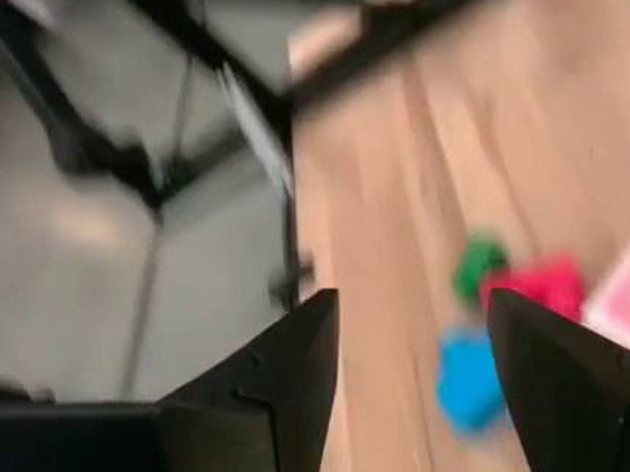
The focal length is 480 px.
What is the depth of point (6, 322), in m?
3.131
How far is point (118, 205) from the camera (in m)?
2.940
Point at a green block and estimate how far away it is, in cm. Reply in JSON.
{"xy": [484, 258], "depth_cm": 33.6}
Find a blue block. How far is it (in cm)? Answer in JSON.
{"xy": [471, 400], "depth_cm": 29.7}
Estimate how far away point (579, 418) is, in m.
0.067
